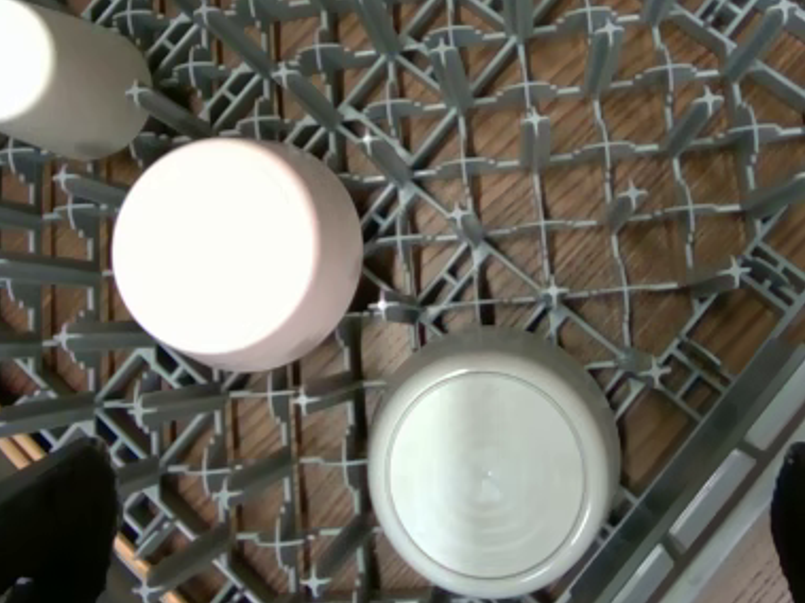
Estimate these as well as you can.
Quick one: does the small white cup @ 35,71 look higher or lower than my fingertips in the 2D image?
higher
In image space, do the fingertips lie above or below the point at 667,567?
above
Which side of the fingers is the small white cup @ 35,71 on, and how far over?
18.2 cm left
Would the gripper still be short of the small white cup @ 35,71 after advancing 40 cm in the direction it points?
no
